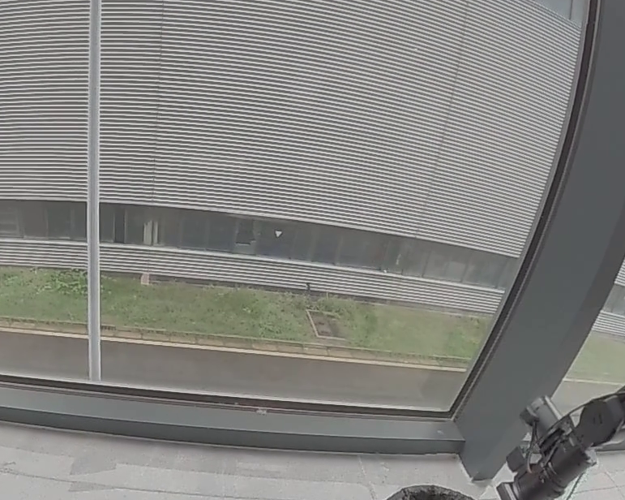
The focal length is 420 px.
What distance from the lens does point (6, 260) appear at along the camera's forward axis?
0.600 metres

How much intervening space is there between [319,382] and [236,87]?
1.895 ft

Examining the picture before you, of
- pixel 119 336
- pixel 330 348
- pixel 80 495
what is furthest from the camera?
pixel 330 348

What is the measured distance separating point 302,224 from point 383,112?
0.730 feet

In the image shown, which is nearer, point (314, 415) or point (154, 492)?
point (154, 492)

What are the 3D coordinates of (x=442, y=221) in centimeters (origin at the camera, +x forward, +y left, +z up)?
(81.0, -23.4, 5.4)

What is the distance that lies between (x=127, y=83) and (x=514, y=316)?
32.47 inches

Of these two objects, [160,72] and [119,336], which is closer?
[160,72]

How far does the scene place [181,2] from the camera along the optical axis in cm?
57.1

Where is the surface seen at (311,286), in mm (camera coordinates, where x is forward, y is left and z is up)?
(785, 0, -66)

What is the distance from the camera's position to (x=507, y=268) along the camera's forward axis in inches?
34.97

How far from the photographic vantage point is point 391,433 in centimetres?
88.2

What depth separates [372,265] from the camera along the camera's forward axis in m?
0.802

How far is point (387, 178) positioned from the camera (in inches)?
29.68

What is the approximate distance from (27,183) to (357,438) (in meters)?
0.787

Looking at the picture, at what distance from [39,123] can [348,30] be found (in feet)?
1.615

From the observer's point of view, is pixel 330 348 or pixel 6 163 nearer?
pixel 6 163

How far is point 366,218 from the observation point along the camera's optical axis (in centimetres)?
76.8

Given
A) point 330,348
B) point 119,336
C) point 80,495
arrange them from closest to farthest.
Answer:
1. point 80,495
2. point 119,336
3. point 330,348

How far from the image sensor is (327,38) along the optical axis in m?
0.650

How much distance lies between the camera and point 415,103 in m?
0.722

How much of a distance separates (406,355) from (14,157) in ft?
2.716

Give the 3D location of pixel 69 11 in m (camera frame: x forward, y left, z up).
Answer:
(0.522, 0.314, 0.370)
